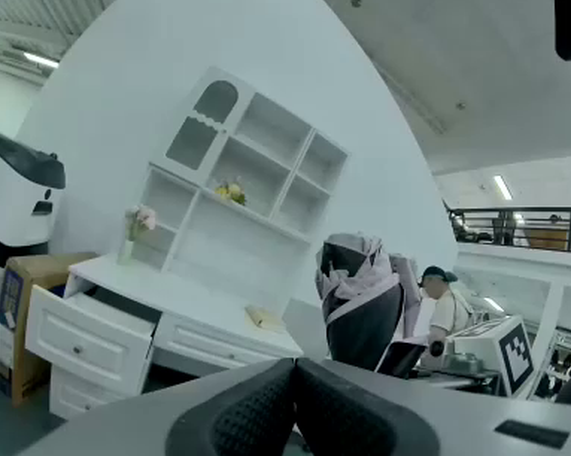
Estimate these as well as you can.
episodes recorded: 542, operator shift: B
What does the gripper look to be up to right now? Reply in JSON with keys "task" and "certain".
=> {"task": "possibly handling or approaching the bundled grey and black fabric item in front of the gripper", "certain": false}
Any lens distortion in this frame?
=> Yes, strong wide-angle distortion
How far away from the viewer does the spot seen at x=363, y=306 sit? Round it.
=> 16 cm
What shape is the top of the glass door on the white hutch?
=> Arched
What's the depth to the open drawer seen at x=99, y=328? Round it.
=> 51 cm
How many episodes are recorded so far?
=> 542 episodes
